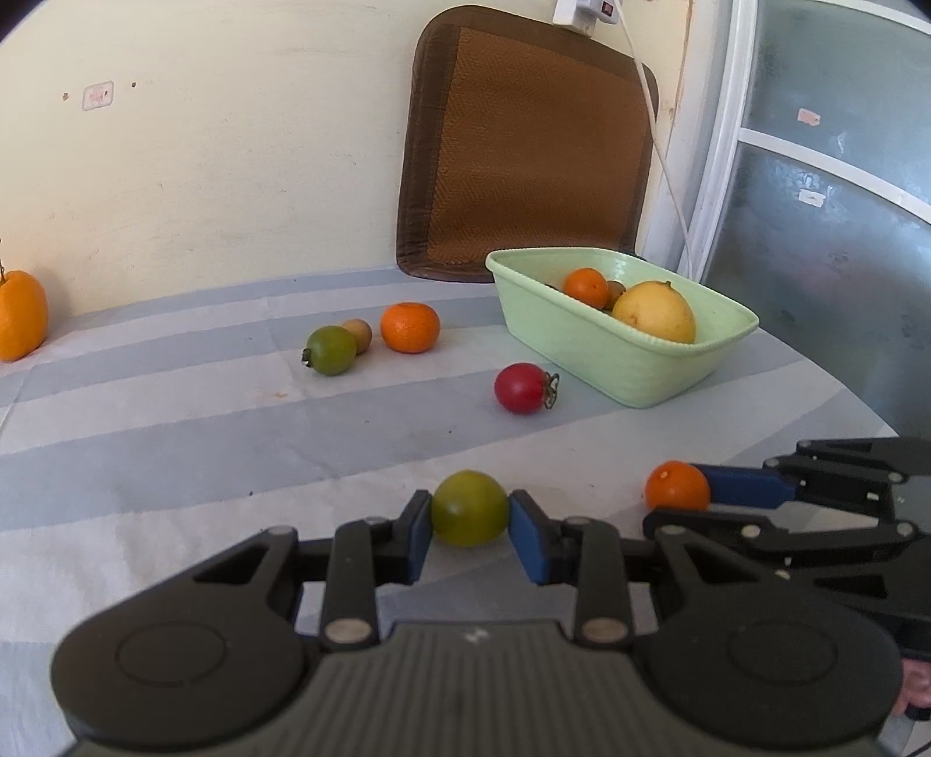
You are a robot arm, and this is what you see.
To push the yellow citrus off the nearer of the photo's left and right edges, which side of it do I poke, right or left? left
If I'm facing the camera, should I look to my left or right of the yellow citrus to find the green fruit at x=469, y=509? right
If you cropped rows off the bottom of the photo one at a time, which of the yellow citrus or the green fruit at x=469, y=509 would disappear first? the green fruit
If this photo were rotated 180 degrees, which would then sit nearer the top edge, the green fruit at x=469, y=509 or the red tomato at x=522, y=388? the green fruit
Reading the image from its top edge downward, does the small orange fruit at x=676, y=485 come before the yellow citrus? no
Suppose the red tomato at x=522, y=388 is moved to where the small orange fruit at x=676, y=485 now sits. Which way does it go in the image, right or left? right
